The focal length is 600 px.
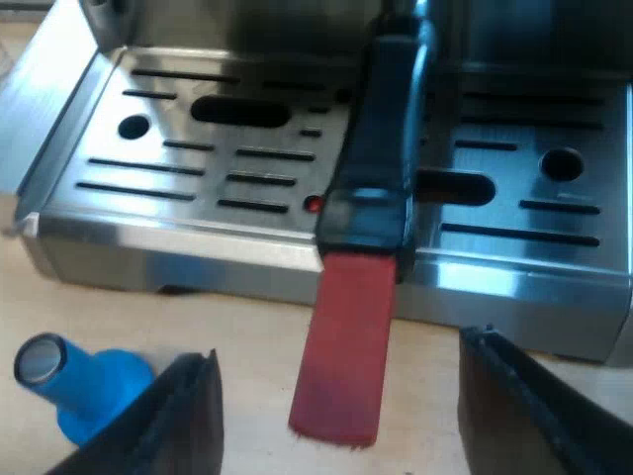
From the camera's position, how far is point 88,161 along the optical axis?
327 mm

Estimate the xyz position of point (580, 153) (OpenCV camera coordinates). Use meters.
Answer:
(0.118, -0.044, 0.283)

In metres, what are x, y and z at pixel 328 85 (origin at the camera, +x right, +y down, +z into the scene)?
(0.002, -0.088, 0.329)

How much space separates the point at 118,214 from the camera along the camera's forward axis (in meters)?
0.31

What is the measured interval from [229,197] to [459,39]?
14.1 cm

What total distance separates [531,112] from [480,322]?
0.11 m

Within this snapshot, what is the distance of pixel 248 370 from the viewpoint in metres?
0.32

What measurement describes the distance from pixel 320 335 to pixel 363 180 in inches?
1.79

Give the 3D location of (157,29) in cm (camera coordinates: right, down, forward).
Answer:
(-9.6, -12.5, 34.8)

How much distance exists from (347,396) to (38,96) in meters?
0.31

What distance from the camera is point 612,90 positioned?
29.8 cm

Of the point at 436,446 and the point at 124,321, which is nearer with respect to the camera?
the point at 436,446

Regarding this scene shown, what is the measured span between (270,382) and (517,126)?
0.18m

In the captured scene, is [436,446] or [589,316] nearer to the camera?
[589,316]

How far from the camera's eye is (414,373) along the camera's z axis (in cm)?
30.1

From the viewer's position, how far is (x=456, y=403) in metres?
0.29

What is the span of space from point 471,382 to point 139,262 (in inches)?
9.01

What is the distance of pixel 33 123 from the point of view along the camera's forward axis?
1.164 ft

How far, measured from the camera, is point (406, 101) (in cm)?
18.3

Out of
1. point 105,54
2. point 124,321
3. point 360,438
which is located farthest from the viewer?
point 105,54

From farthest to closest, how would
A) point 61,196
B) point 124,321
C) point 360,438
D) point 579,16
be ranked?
point 124,321 → point 61,196 → point 579,16 → point 360,438

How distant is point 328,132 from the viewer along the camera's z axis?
31.3 cm

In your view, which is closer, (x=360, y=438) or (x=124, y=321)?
(x=360, y=438)
